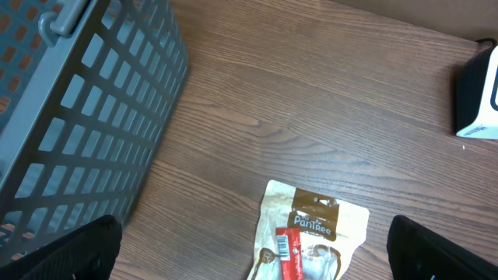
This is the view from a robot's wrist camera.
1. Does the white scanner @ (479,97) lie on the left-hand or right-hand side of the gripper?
right
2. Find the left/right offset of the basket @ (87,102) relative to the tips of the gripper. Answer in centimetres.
left: 14
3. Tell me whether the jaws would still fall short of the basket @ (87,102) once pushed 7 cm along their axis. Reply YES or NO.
YES
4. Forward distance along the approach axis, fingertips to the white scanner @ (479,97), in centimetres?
26
